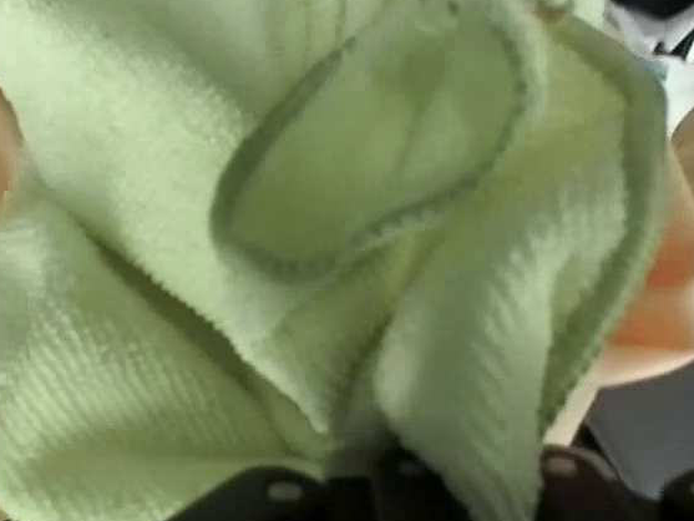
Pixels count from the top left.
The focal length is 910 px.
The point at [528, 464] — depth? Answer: around 12.6 centimeters
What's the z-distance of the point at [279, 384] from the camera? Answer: around 14.4 centimeters
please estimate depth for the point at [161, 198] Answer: around 15.2 centimeters
